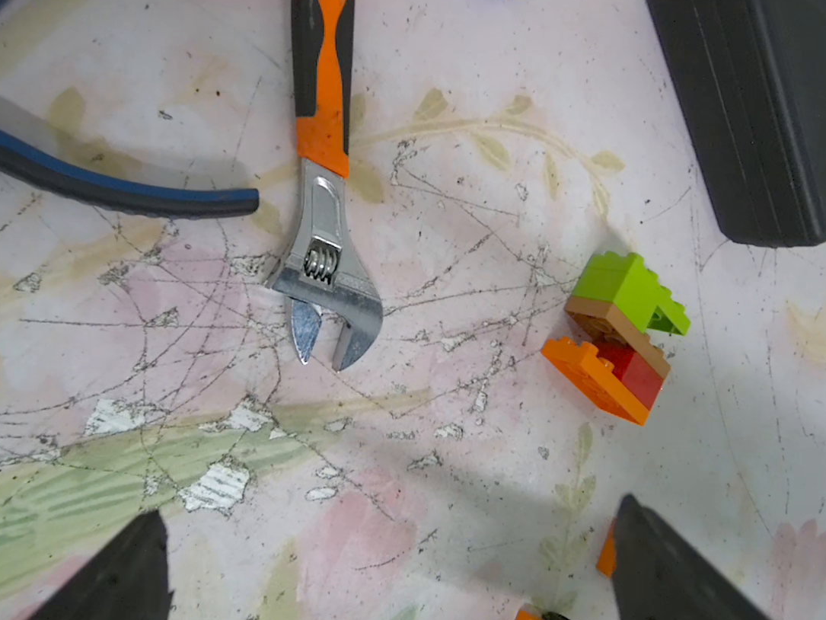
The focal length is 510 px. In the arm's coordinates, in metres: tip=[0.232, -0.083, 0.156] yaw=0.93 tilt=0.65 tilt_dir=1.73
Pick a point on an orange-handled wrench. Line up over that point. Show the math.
Orange-handled wrench: pixel (321, 123)
Where the gripper would land: (239, 370)
Offset right in the picture ≈ 0.032 m
Offset up in the picture ≈ 0.100 m
Picture right, in the arm's axes = (cos(yaw), sin(yaw)) = (cos(0.93), sin(0.93)) = (0.598, 0.802)
Picture up, in the arm's axes = (-sin(yaw), cos(yaw)) = (-0.802, 0.598)
Move = offset right * picture right + offset up * picture up = 0.032 * (0.598, 0.802) + 0.100 * (-0.802, 0.598) = (-0.061, 0.085) m
New position = tip + move = (0.232, -0.083) + (-0.061, 0.085) = (0.171, 0.002) m
Distance to move = sqrt((-0.061)^2 + 0.085^2) = 0.105 m
Lined up before the move (within 0.02 m)? 0.105 >= 0.02, so no
